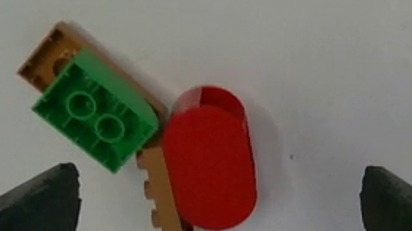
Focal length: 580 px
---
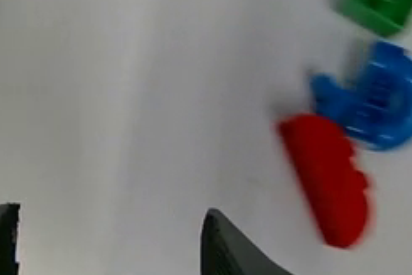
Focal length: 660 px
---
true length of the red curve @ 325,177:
61 millimetres
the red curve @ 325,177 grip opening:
28 millimetres
